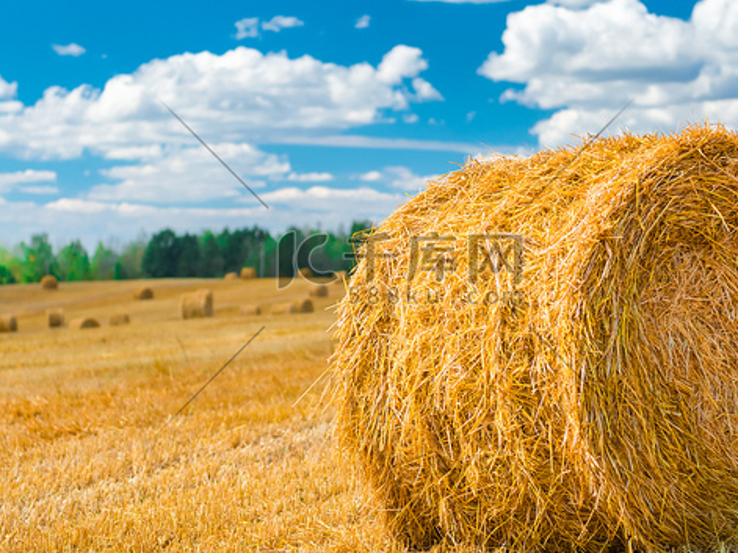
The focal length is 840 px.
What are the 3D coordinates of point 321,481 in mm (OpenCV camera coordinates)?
(-369, 1619, 6690)

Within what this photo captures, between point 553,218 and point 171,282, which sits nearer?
point 553,218

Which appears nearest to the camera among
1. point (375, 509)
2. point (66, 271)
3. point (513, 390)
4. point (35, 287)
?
point (513, 390)

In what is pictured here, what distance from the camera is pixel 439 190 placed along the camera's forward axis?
5625 mm

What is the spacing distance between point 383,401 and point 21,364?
14.7 m

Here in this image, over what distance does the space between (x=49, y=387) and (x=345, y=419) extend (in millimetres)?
8707

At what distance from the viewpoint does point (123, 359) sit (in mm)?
17290

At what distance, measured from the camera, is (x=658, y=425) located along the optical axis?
4.74m

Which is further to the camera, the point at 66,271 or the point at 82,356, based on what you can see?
the point at 66,271

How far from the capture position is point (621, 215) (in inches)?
182

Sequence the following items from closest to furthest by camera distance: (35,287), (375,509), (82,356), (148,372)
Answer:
(375,509) → (148,372) → (82,356) → (35,287)

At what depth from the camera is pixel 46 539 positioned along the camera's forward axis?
5.38m

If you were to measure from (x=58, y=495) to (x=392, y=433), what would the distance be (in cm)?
298

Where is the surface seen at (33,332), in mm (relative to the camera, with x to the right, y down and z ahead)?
(-12080, 2030, 30848)

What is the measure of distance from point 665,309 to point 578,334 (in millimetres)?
726

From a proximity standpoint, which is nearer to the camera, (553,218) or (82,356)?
(553,218)

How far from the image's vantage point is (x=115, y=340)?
23.7 meters

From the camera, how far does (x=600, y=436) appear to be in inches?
176

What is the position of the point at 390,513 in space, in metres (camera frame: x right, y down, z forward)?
(0.14, 1.53, 5.46)

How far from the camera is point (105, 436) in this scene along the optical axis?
8.78 meters

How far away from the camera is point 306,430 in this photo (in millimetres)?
8853

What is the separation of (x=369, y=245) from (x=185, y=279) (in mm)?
50246

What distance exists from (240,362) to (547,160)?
10491mm
